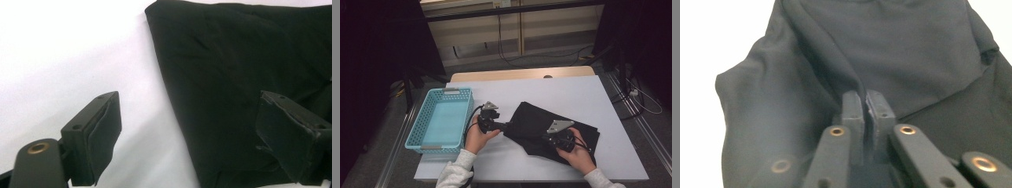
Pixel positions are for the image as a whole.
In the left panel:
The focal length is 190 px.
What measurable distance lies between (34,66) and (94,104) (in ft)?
0.362

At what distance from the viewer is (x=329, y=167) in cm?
6.1

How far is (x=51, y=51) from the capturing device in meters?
0.167

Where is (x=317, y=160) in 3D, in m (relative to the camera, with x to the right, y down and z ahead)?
(0.053, 0.023, 0.064)

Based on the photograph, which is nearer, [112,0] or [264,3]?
[112,0]

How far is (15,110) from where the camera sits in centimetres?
13.8

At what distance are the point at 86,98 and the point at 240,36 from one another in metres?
0.174

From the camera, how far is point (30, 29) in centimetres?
17.6

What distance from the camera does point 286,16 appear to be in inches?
9.42

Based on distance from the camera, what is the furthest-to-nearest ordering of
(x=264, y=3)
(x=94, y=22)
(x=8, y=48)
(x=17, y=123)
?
1. (x=264, y=3)
2. (x=94, y=22)
3. (x=8, y=48)
4. (x=17, y=123)

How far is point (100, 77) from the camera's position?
162 millimetres

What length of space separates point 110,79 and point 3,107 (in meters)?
0.077

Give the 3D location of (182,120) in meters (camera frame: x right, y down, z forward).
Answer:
(0.013, 0.021, 0.151)

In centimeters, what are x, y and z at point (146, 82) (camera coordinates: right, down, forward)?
(-1.8, -1.1, 16.7)

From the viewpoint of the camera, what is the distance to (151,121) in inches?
5.90

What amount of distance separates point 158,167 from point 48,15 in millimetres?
181

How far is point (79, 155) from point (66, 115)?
3.45 inches

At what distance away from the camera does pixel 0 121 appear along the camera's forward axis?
5.23 inches

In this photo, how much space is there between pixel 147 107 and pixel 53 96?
0.074 metres

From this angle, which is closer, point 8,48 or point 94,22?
point 8,48

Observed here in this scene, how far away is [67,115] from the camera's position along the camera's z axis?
0.465 ft

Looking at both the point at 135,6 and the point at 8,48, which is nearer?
the point at 8,48

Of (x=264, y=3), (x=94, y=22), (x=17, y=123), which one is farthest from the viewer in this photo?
(x=264, y=3)
